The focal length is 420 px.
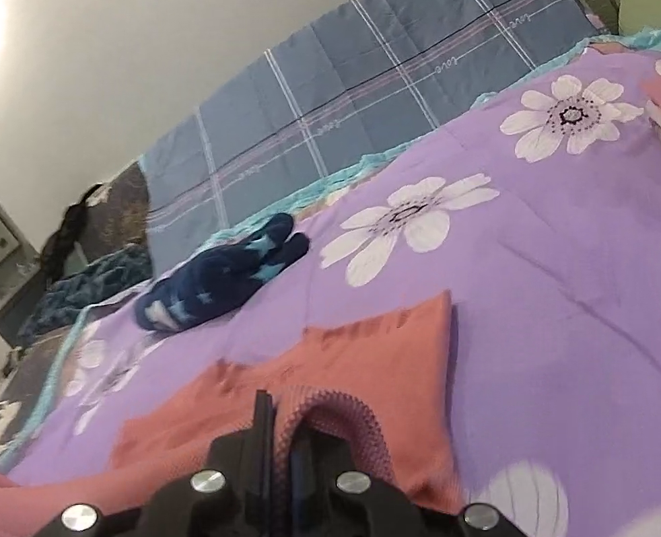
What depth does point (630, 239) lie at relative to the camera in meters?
0.242

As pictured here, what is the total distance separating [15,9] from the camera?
1.169m

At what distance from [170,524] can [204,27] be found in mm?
1519

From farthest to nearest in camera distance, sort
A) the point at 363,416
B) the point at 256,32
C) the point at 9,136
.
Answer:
the point at 9,136 → the point at 256,32 → the point at 363,416

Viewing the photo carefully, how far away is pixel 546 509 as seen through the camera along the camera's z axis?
0.523ft

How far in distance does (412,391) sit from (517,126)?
515mm

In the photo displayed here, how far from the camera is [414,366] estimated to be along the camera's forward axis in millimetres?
283

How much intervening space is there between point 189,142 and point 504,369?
1.234 metres

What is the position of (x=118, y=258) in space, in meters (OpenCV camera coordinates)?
(-0.726, -0.044, 1.298)

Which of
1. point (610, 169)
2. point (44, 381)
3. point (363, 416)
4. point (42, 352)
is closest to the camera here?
point (363, 416)

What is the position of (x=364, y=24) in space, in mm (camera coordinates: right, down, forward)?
(115, -689, 1028)

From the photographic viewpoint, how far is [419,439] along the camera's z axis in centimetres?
23.1

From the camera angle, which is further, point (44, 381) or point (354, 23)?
point (354, 23)

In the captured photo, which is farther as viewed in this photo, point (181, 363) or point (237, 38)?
point (237, 38)

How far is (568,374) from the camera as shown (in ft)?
0.680

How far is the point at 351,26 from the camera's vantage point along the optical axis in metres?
1.041

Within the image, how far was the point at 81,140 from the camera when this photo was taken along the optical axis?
145.4 centimetres

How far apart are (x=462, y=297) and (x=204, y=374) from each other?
29.7 centimetres

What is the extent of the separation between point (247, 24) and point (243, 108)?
356 mm

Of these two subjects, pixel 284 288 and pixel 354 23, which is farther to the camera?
pixel 354 23

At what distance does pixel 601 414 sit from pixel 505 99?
2.120 ft

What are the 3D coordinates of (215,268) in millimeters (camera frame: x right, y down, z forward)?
(-159, 0, 557)

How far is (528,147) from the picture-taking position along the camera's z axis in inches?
21.62
